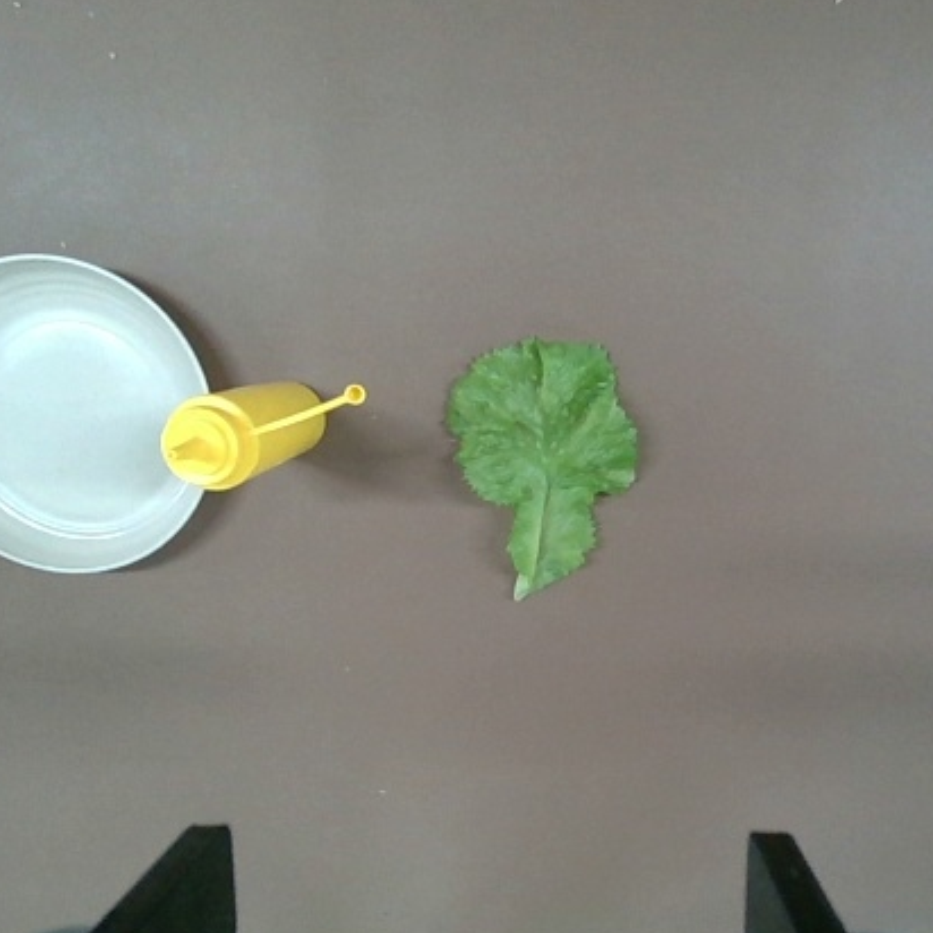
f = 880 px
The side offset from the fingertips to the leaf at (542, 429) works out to 0.6 cm right.
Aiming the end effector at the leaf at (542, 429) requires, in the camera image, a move up.
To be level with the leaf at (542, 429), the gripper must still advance 40.2 cm.
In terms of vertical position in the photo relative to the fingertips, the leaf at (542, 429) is further up.
